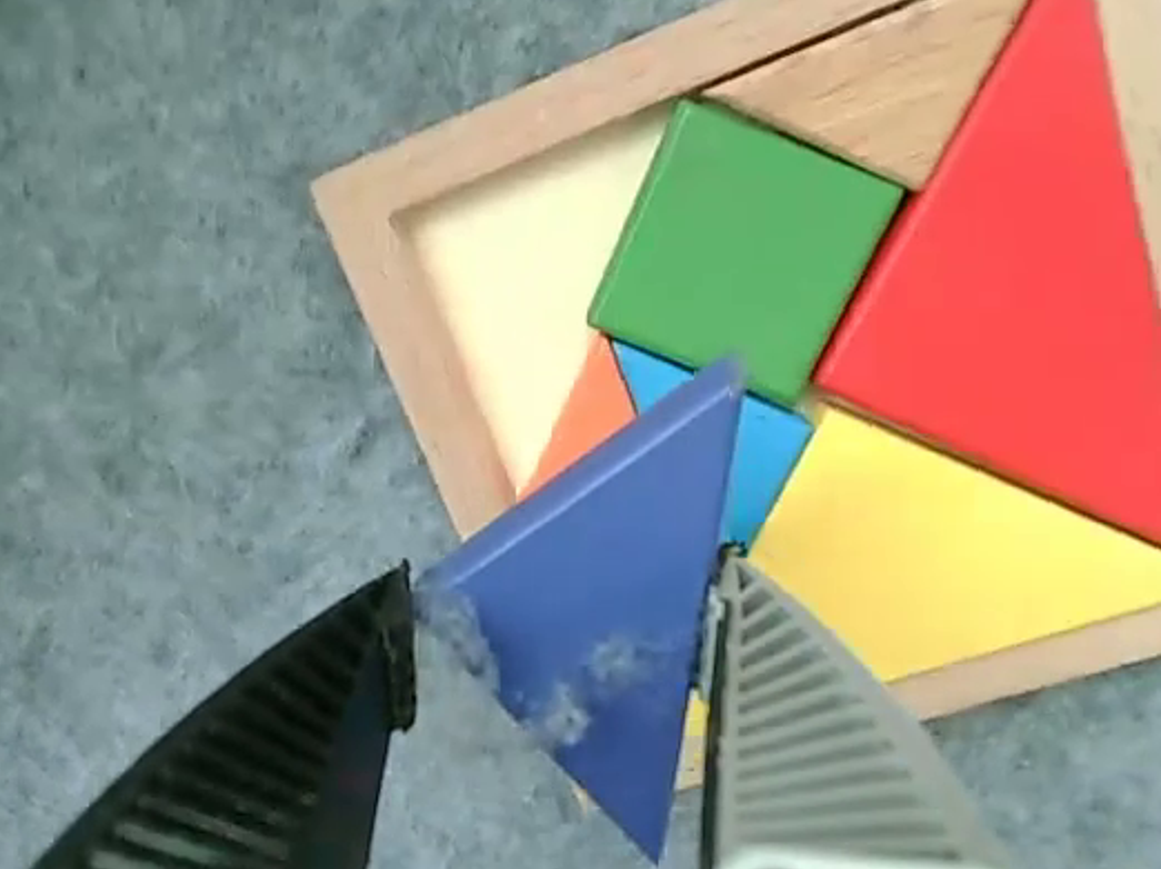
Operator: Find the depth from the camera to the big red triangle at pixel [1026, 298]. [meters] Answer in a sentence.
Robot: The big red triangle at pixel [1026, 298] lies at roughly 0.148 m from the camera.
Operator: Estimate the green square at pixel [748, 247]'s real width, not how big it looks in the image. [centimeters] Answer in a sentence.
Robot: Width-wise, the green square at pixel [748, 247] comes in at 3.4 cm.
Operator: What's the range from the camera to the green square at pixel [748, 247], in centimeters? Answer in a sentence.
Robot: The green square at pixel [748, 247] lies at roughly 14.9 cm from the camera.
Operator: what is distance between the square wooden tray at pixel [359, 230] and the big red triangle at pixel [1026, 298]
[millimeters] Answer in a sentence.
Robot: distance from the square wooden tray at pixel [359, 230] to the big red triangle at pixel [1026, 298] is roughly 100 mm
